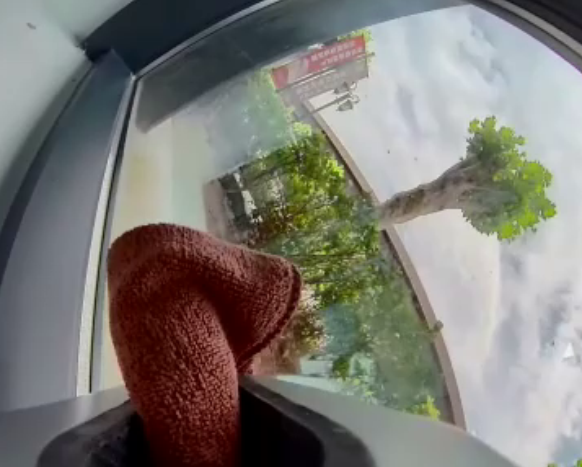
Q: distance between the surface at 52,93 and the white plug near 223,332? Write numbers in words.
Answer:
White plug not visible
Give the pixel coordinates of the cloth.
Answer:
183,332
